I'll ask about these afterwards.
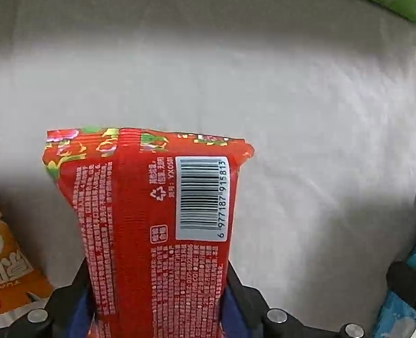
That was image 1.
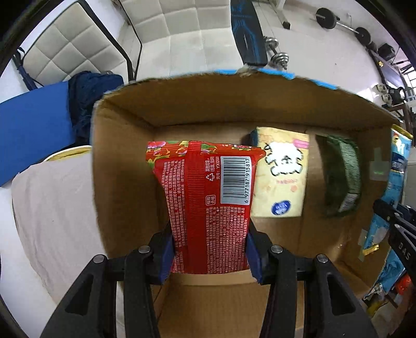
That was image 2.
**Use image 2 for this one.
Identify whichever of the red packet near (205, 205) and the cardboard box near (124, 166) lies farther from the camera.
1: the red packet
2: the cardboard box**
2

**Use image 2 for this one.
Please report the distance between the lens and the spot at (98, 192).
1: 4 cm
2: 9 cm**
2

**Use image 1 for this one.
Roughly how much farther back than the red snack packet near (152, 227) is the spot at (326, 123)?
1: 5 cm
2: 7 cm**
1

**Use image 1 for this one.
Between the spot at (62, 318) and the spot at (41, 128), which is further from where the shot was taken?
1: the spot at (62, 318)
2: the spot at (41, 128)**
2

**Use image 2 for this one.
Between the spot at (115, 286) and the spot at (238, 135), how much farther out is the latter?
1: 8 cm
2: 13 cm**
2

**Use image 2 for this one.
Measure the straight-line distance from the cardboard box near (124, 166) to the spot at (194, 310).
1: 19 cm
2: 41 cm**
1

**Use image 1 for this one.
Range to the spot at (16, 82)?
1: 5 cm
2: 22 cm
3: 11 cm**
3

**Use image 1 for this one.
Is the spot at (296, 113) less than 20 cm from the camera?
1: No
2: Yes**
2

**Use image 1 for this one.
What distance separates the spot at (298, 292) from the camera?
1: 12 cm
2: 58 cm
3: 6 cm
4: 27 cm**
1

